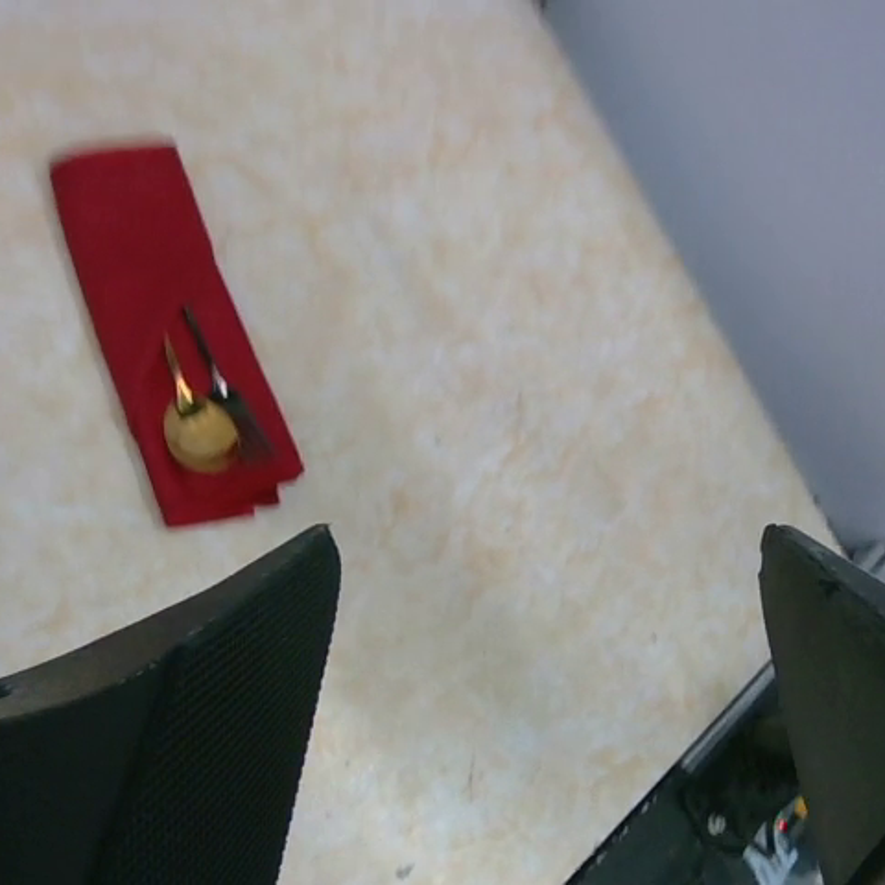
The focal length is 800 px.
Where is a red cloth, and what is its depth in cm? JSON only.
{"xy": [137, 238], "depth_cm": 49.3}
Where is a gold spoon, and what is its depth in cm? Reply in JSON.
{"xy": [196, 423], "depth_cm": 46.8}
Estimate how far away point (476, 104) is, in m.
0.735
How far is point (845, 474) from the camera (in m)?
0.877
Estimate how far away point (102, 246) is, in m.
0.480
